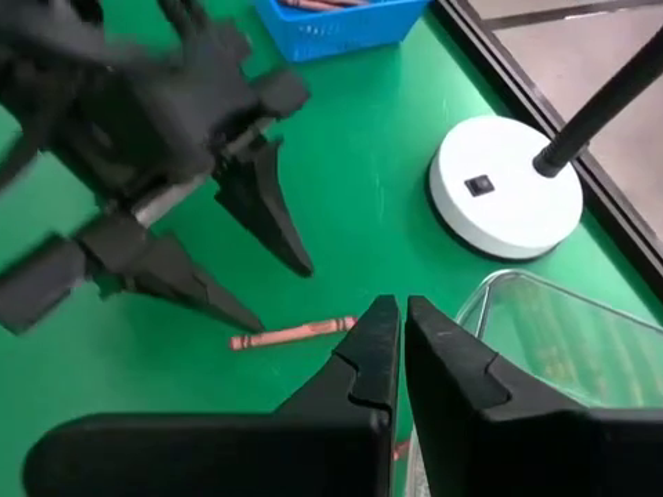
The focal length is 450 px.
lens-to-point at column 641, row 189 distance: 155 centimeters
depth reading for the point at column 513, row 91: 42 centimeters
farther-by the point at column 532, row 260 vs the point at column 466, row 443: 28 centimeters
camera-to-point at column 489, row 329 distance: 31 centimeters
